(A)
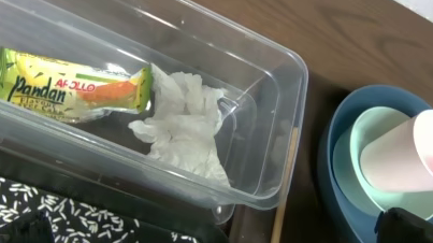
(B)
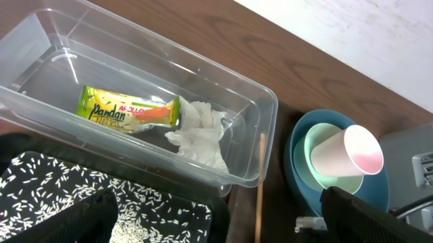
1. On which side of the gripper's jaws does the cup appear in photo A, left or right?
Right.
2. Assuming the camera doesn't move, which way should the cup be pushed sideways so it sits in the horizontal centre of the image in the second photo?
Left.
